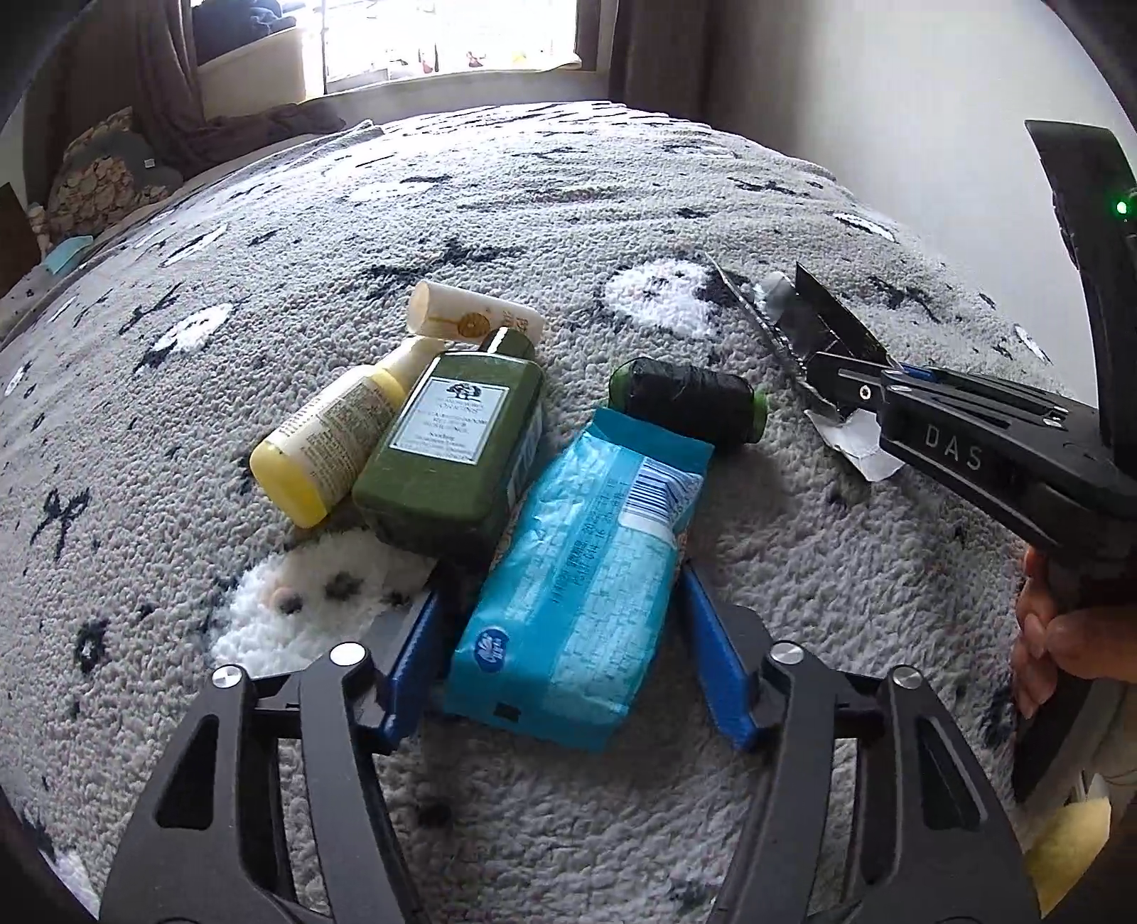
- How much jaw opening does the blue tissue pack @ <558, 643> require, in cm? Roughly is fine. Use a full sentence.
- The true width of the blue tissue pack @ <558, 643> is 4 cm.
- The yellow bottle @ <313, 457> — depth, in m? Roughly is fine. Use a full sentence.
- The distance between the lens and the yellow bottle @ <313, 457> is 0.11 m.
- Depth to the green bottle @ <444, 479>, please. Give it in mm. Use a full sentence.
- From the viewpoint of this photo, the green bottle @ <444, 479> is 107 mm away.
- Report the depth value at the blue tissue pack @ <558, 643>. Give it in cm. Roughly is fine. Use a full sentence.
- From the lens, the blue tissue pack @ <558, 643> is about 9 cm away.
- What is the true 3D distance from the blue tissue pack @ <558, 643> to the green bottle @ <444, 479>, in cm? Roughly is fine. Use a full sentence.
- The real-world distance between the blue tissue pack @ <558, 643> and the green bottle @ <444, 479> is approximately 5 cm.
